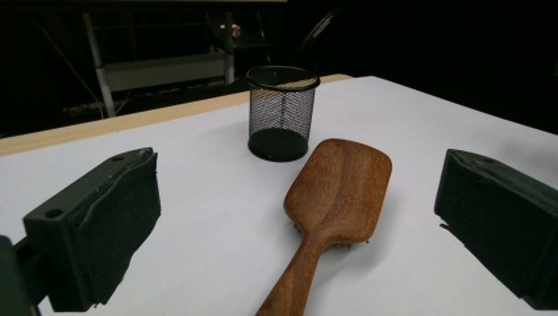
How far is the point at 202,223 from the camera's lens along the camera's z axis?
26.6cm

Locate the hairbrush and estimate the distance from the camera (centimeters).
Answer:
(332, 198), 24.8 centimeters

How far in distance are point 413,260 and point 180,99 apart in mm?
2047

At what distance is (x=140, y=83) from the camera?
161.7 centimetres

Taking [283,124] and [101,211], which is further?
[283,124]

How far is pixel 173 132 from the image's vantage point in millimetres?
412

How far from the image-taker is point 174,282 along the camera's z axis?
0.700 feet

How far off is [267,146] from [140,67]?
1.501m

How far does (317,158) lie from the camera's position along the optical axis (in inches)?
11.52

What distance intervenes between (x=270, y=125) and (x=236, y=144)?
0.251ft

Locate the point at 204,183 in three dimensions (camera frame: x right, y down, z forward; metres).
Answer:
(-0.081, 0.029, 0.315)

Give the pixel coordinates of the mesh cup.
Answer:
[283, 111]

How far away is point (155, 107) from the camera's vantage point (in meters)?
1.929

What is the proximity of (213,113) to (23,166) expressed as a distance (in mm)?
252

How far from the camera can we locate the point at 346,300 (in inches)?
8.40

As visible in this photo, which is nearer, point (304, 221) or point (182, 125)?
point (304, 221)

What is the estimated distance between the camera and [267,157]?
36.2 centimetres

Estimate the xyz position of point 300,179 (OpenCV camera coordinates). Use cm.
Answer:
(2.2, 2.1, 27.2)
